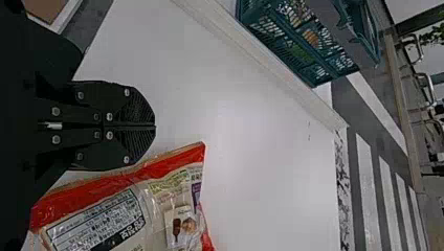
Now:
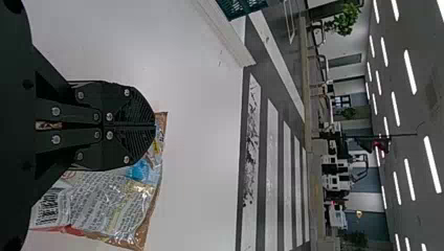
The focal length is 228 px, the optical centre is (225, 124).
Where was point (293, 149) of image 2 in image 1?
[396, 188]
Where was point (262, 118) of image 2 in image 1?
[351, 157]
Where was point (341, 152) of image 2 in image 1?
out of view
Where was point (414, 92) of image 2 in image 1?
out of view
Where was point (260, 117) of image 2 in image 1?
[348, 156]
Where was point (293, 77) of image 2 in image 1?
[384, 103]
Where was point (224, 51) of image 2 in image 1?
[312, 121]
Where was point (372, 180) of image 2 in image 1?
out of view
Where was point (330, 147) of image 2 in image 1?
out of view
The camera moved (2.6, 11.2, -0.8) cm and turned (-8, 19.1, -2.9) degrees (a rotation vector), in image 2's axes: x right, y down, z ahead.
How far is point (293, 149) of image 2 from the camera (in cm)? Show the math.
Match in image 1: (396, 188)
Lens distortion: small
Corrected for the turn = (396, 188) rotated by (8, -19.1, 2.9) degrees = (293, 153)
Disparity in y = 153 − 149 = 4 px, too small to triangulate
Depth by eye ≈ 487.7 cm
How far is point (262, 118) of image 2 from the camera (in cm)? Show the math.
Match in image 1: (351, 157)
Lens distortion: small
Corrected for the turn = (351, 157) rotated by (8, -19.1, 2.9) degrees = (263, 127)
Disparity in y = 127 − 118 = 9 px, too small to triangulate
Depth by eye ≈ 320.1 cm
